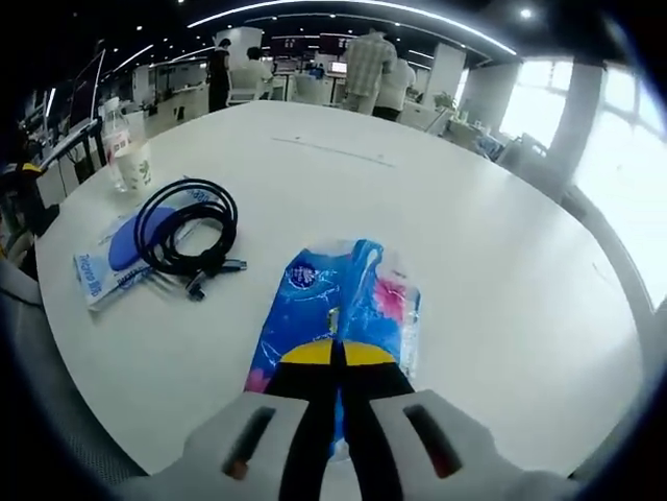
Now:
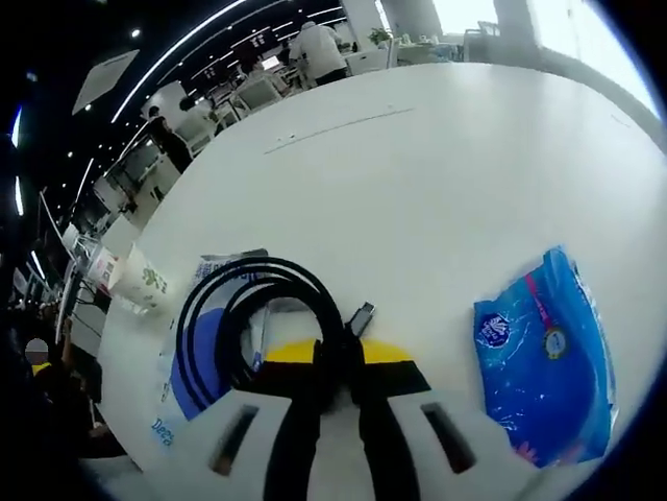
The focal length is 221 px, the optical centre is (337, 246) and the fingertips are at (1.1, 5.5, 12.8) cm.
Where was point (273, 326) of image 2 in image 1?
[197, 231]
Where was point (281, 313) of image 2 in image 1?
[207, 226]
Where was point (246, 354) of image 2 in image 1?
[174, 242]
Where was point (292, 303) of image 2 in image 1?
[218, 224]
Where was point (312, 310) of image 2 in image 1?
[221, 232]
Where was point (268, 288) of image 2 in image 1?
[210, 209]
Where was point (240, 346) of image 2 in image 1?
[173, 236]
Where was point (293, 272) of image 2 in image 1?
[229, 204]
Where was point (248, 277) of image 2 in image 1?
[202, 196]
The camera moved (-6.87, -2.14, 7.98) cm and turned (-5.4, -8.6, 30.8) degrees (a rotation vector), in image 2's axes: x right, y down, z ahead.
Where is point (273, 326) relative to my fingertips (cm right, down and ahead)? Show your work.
Match in image 1: (197, 231)
Lens distortion: too large to triangulate
Estimated depth ≈ 15.0 cm
Right of the camera ≈ -4.7 cm
Down from the camera ≈ 5.9 cm
Offset = (right, down, depth) - fingertips = (-4.7, 5.9, 15.0) - (1.1, 5.5, 12.8) = (-5.8, 0.4, 2.2) cm
Would closing now pinch that exact spot? no
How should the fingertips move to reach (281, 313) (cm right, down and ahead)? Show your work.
Match in image 1: (207, 226)
Lens distortion: too large to triangulate
Estimated depth ≈ 15.5 cm
Right of the camera ≈ -4.1 cm
Down from the camera ≈ 5.0 cm
Offset = (right, down, depth) - fingertips = (-4.1, 5.0, 15.5) - (1.1, 5.5, 12.8) = (-5.2, -0.5, 2.7) cm
Would closing now pinch that exact spot? no
